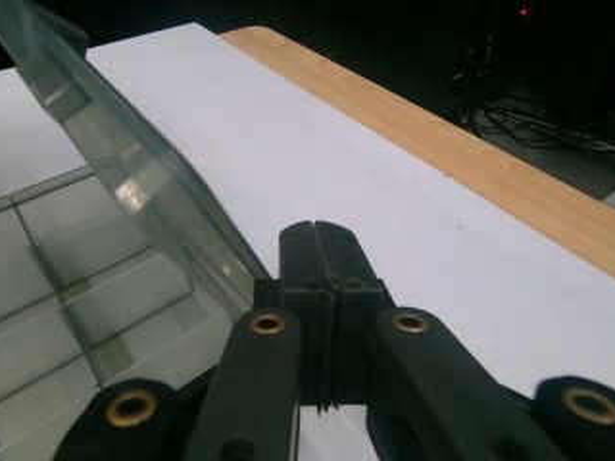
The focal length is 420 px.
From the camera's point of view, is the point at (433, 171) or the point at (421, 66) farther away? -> The point at (421, 66).
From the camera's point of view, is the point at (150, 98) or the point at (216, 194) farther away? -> The point at (150, 98).
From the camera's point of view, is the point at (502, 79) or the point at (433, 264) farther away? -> The point at (502, 79).
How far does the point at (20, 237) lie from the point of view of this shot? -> 23.6 cm.
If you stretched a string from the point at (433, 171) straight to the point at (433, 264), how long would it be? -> 9.7 cm.
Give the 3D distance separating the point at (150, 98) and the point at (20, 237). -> 21.1 cm.
